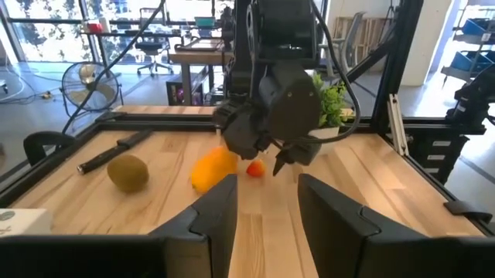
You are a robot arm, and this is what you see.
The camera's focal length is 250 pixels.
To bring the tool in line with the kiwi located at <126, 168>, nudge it left.
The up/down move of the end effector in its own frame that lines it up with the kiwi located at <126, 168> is 12.8 cm down.
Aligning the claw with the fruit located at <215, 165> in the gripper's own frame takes 6.9 cm left and 13.1 cm down.
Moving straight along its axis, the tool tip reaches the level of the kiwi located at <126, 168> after 27.6 cm.
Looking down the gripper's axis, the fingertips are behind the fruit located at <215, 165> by 29.4 cm.
